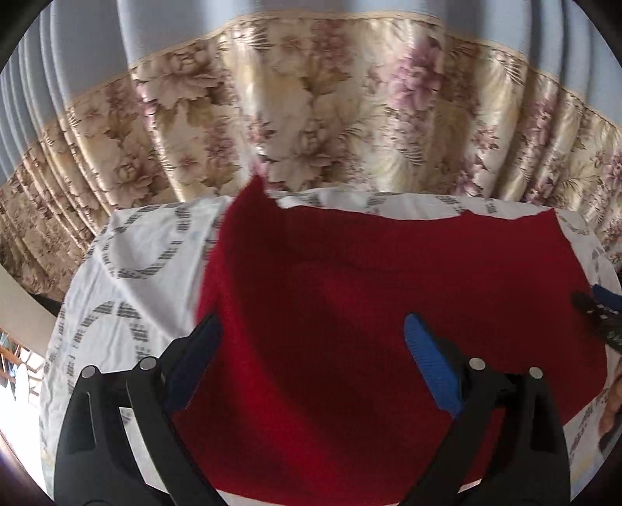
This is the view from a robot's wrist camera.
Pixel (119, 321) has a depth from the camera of 8.2 inches.
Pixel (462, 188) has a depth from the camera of 16.8 inches.
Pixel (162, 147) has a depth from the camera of 15.4 inches.
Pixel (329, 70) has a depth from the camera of 12.9 inches.
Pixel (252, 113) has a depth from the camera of 12.4 inches.
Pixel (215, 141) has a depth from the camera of 18.0 inches.
